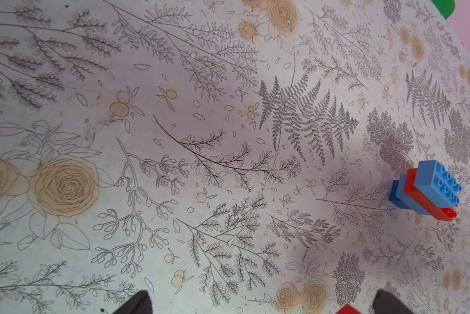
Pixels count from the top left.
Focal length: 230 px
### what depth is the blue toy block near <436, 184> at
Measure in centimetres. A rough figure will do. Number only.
26

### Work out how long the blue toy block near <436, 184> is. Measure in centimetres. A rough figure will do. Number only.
7

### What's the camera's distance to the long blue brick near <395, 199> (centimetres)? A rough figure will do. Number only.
34

